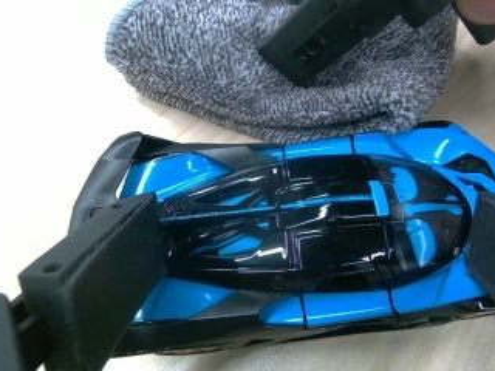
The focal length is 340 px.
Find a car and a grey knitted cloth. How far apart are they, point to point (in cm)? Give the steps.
Car: pixel (316, 228), depth ~ 9.6 cm
Grey knitted cloth: pixel (181, 53), depth ~ 13.5 cm
Offset across the image ~ 8.3 cm
Depth offset = 13.5 - 9.6 = 3.9 cm
Distance = sqrt(offset across the image**2 + depth offset**2) = sqrt(8.3**2 + 3.9**2) = 9.2 cm
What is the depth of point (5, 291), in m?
0.119
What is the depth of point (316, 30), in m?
0.115
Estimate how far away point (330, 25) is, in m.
0.111
